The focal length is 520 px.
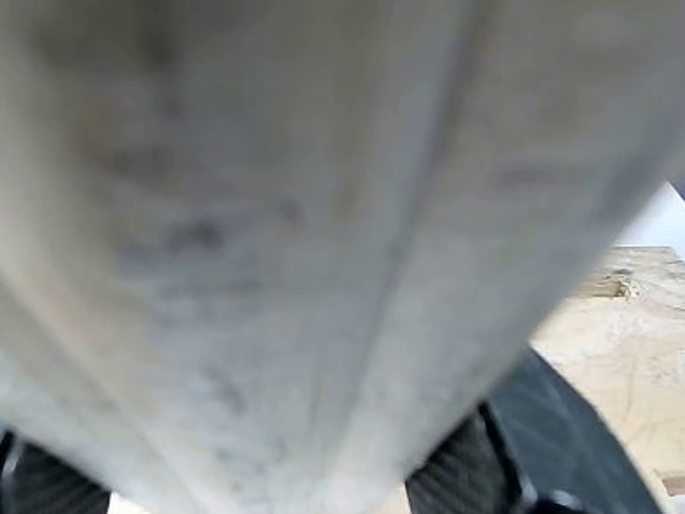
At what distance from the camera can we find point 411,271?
47mm

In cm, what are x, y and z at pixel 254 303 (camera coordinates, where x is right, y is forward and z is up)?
(-0.8, 4.7, -0.4)

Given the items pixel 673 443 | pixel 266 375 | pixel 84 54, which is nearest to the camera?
pixel 84 54

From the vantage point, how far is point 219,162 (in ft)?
0.12

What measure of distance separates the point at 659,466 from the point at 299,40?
14.2 cm

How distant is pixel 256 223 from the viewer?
0.04 metres

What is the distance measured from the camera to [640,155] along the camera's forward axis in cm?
4.4

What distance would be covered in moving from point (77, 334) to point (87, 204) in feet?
0.05

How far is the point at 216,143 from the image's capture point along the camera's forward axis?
0.04 metres

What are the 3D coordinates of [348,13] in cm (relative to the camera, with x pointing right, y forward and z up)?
(0.0, 3.3, 1.5)

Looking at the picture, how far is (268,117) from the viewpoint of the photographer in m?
0.04

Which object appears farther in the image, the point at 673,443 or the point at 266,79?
the point at 673,443

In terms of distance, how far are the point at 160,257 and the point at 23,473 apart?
0.03m

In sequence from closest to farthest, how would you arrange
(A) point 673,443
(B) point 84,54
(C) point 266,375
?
(B) point 84,54 → (C) point 266,375 → (A) point 673,443

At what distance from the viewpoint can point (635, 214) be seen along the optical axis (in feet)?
0.16

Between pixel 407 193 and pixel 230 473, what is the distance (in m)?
0.04

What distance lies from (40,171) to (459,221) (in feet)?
0.11

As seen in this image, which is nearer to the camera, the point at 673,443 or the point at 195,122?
the point at 195,122

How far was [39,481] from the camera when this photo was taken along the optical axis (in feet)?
0.19

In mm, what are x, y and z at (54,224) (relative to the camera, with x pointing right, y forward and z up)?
(-23, 39, 3)

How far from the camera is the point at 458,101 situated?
0.124 feet
